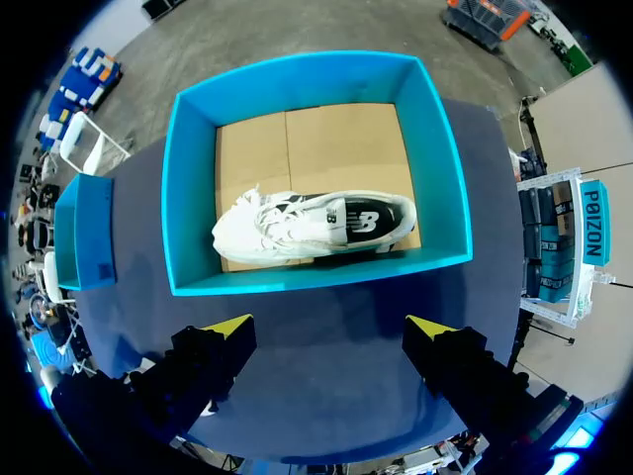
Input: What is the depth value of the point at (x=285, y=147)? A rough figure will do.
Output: 33cm
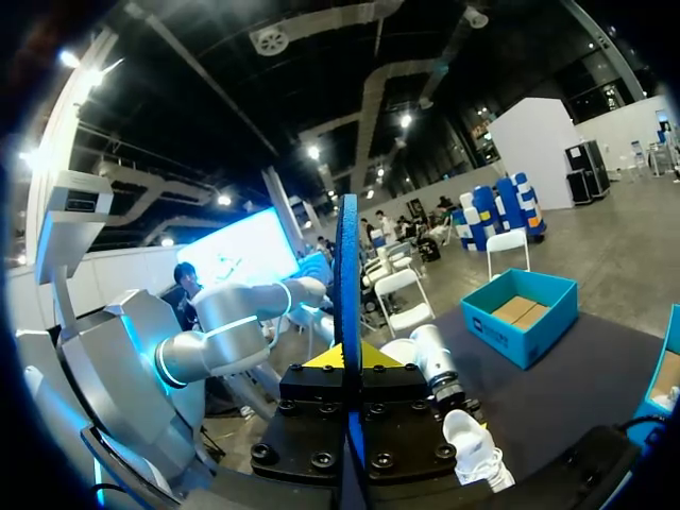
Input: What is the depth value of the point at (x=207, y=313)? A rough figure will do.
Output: 35cm
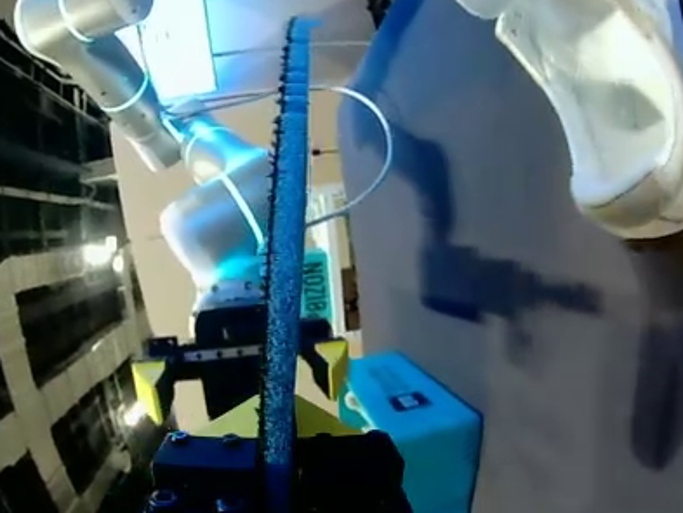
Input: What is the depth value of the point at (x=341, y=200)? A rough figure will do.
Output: 184cm
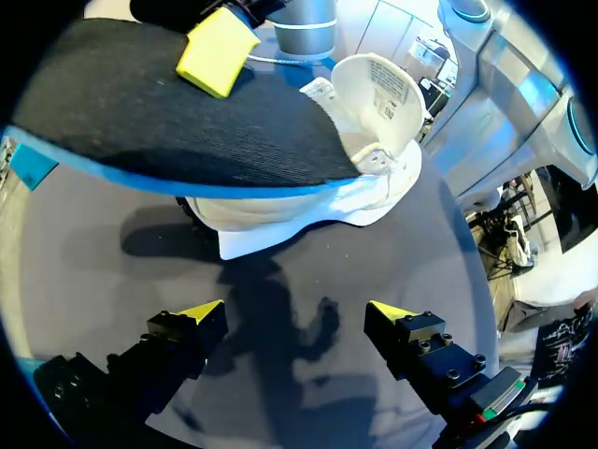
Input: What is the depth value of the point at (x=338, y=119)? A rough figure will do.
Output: 16cm
